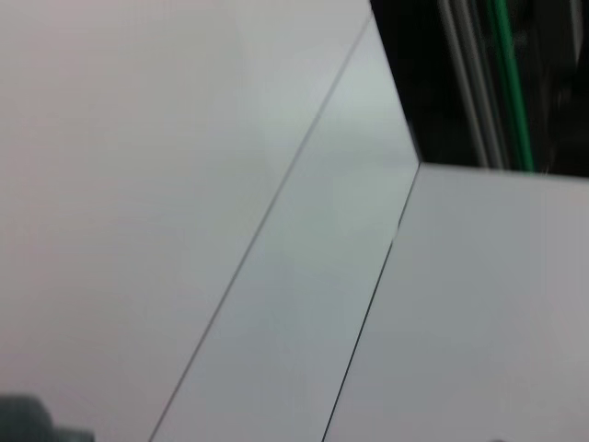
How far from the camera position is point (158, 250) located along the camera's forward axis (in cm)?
59.5

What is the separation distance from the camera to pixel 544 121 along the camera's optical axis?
10.055 feet

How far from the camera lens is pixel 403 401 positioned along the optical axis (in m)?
0.931

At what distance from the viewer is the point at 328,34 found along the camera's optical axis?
89.3cm

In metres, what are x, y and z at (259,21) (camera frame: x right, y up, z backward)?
(-0.038, 0.260, -0.726)

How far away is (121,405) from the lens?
0.563 meters

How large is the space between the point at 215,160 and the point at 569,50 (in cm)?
260.4

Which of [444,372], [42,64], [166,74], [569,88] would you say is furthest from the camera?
[569,88]

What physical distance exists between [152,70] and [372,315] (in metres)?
0.647

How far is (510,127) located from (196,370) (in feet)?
9.080

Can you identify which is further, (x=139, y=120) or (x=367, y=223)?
(x=367, y=223)

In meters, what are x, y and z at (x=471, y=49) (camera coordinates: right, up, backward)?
(0.849, 0.808, -2.621)

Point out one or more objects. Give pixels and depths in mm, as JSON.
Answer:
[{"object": "green strip", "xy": [507, 83], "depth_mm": 2814}]

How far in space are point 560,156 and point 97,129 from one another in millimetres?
3348

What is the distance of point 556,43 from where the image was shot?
2.711 metres

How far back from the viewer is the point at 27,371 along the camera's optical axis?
1.556 feet

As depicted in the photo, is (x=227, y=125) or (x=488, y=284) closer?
(x=227, y=125)

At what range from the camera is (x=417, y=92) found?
2.955m
